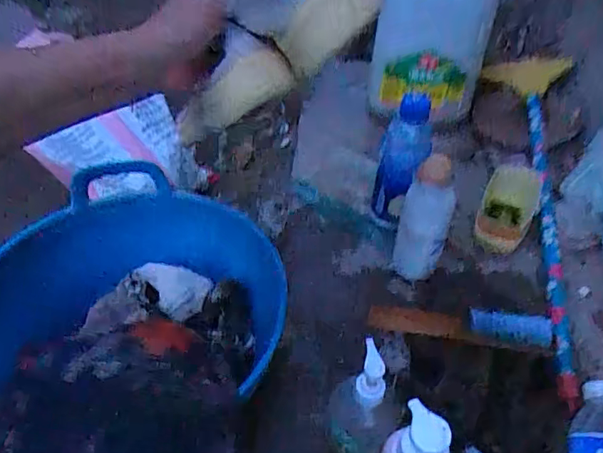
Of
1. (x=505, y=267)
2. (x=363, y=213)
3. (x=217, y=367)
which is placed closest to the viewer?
(x=217, y=367)

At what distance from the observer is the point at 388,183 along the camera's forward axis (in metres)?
0.827

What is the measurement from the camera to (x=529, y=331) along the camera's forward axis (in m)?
0.591

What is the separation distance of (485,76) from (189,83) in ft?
2.971

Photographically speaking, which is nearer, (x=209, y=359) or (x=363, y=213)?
(x=209, y=359)

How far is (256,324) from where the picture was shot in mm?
712

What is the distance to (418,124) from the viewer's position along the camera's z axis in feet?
2.550

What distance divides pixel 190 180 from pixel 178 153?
5.9cm

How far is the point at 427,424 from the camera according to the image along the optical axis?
0.458 m

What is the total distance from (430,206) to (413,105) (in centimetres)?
15.3

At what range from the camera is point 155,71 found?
0.458 m

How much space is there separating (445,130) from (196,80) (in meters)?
0.718

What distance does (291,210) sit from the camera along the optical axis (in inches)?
37.44

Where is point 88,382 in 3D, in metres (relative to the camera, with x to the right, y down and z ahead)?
(-0.317, 0.230, 0.741)

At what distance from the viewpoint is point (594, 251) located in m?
0.802

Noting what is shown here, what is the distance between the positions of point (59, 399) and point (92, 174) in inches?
13.20

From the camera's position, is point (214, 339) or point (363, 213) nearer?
point (214, 339)

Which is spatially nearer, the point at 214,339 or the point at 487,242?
the point at 214,339

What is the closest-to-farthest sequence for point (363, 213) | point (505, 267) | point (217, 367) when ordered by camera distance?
point (217, 367) < point (505, 267) < point (363, 213)

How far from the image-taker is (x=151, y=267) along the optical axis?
0.729m

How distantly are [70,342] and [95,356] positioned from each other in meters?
0.043

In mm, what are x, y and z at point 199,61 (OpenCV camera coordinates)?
(-85, -133, 445)

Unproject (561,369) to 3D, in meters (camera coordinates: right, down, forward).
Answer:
(0.331, 0.184, 0.666)
